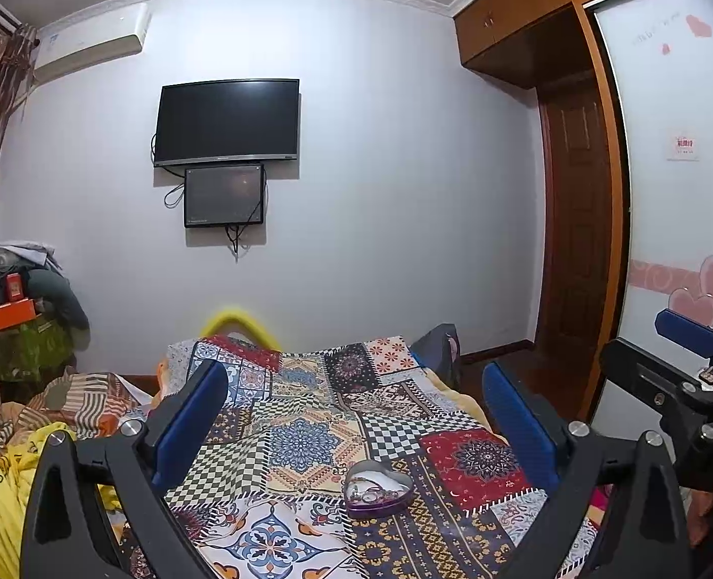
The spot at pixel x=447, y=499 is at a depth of 359 millimetres.
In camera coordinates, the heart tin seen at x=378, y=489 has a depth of 381 millimetres.
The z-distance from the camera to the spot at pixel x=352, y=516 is 344 millimetres.
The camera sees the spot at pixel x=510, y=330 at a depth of 2122 millimetres.
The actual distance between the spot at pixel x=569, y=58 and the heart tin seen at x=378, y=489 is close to 2197 millimetres.
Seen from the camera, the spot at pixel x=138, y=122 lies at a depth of 1151 millimetres.
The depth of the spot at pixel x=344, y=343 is 1727 millimetres.
